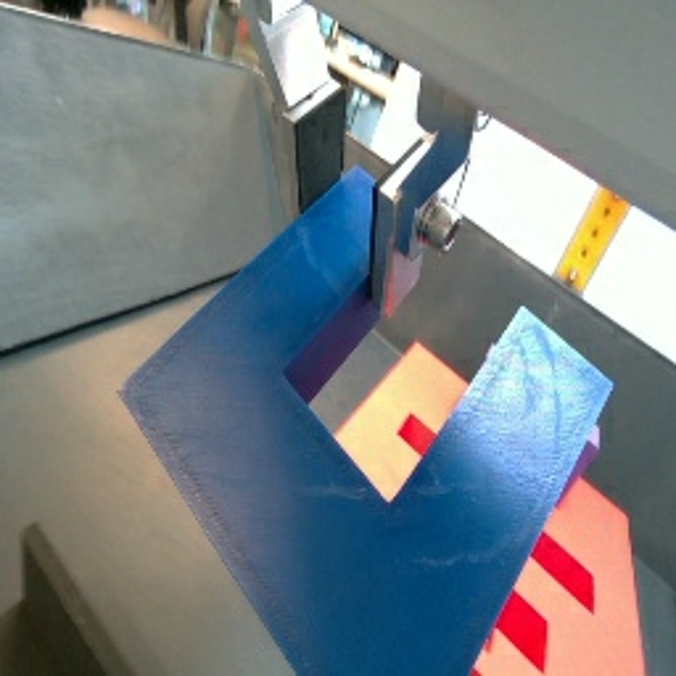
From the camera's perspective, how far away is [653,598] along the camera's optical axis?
1.344ft

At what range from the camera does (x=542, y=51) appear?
0.270 feet

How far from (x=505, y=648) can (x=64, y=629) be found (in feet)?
0.765

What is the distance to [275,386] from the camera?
0.163 metres

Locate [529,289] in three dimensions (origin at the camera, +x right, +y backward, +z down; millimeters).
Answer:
(228, -469, -42)

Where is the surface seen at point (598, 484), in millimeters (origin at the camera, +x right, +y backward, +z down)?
(296, -451, 122)

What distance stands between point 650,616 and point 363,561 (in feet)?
1.360

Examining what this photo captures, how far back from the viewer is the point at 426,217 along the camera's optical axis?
0.167m

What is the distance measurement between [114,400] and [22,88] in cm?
21.4

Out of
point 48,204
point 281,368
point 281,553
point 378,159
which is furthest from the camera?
point 378,159

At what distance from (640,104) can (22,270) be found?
386 mm

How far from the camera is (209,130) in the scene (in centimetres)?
50.3

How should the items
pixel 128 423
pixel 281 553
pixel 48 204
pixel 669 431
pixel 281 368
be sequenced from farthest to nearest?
pixel 669 431 > pixel 48 204 > pixel 128 423 > pixel 281 368 > pixel 281 553

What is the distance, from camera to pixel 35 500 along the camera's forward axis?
0.823 ft

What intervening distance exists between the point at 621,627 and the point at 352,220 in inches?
11.30

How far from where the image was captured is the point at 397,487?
0.966 feet

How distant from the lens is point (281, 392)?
162 millimetres

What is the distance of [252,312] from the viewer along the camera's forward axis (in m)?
0.177

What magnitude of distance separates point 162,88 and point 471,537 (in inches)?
18.57

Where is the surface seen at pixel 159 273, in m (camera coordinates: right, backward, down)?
(-0.173, -0.417, -0.049)

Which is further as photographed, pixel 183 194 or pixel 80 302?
pixel 183 194

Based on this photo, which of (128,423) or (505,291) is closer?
(128,423)

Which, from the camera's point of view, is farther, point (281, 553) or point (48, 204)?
point (48, 204)
